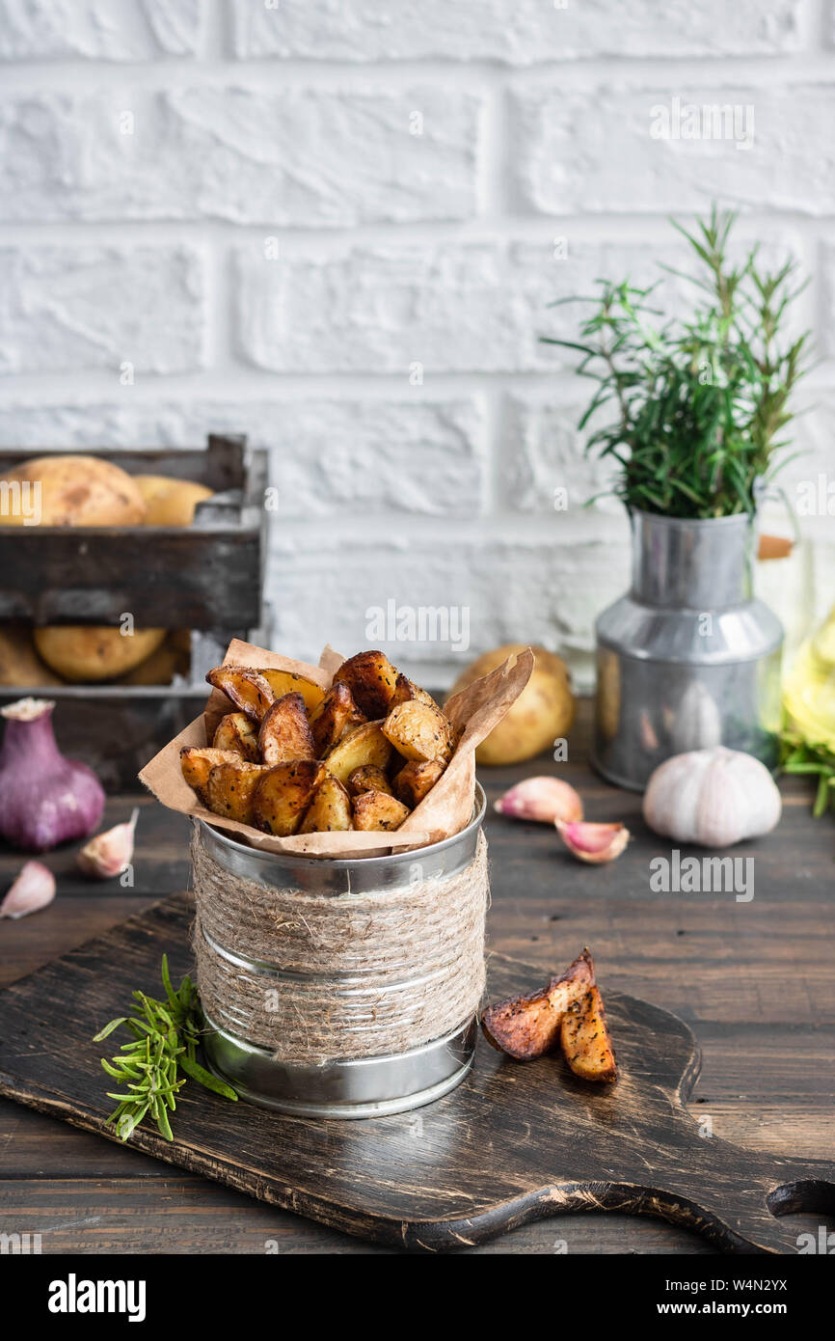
- estimated depth of the brown parchment paper: 22.6 inches
- 3D dist the tin can container at <337, 1073> to the brown parchment paper at <354, 842>: 2.9 inches
- deeper of the twine wrapped around can and the rosemary sprig at <693, 381>: the rosemary sprig
- the surface at <420, 270> camera depth: 34.9 inches
- the metal pitcher vase range from camera: 31.7 inches
- nearer the camera, the tin can container at <337, 1073> or the surface at <24, 399>: the tin can container at <337, 1073>
- depth to the surface at <4, 323>: 35.4 inches
- depth at the surface at <525, 502>: 36.0 inches
